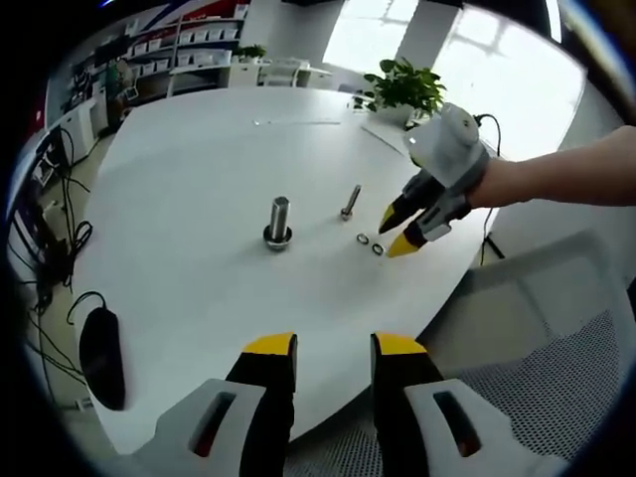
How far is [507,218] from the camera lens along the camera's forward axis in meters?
1.814

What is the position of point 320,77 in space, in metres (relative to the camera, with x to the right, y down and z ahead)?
(-0.161, -2.664, 2.644)

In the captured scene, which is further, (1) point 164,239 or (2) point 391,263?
(2) point 391,263

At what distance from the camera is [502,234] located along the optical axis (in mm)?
1914

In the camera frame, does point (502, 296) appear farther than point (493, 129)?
No

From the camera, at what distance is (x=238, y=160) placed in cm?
36.0

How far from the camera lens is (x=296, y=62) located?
236.5cm

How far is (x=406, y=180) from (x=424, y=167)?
0.350 m

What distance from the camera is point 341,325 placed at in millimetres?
216

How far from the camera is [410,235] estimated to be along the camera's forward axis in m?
0.246

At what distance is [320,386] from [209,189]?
1.032 feet

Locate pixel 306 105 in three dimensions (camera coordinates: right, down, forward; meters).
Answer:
(-0.097, -0.552, 0.726)

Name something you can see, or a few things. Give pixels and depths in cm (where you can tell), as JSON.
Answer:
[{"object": "large threaded stud", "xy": [279, 221], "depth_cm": 22.5}, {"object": "potted plant", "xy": [402, 89], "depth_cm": 75.8}, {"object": "smaller bolt", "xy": [351, 203], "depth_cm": 30.8}, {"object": "white table", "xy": [200, 179], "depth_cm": 30.0}, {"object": "mesh chair", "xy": [556, 397]}]

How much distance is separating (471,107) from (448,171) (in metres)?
2.863

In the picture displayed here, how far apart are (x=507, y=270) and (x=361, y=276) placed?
252 millimetres

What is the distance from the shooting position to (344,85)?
117.04 inches

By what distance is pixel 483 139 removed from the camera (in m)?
1.881

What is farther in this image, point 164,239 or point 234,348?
point 164,239
